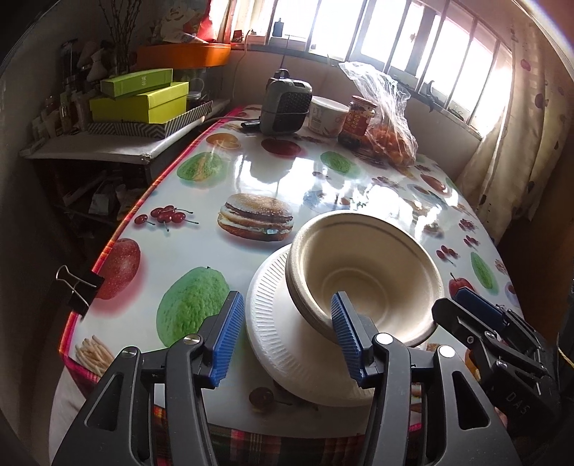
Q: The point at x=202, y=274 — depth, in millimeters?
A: About 207 mm from the camera.
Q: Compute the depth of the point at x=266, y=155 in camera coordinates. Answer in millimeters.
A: Somewhere near 386 mm.
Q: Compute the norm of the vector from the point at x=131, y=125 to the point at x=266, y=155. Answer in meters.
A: Just about 0.335 m.
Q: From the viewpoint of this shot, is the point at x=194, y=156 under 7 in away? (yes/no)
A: No.
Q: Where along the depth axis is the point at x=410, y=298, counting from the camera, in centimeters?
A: Its depth is about 16.6 cm.
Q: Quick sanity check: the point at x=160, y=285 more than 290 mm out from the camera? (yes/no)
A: No.
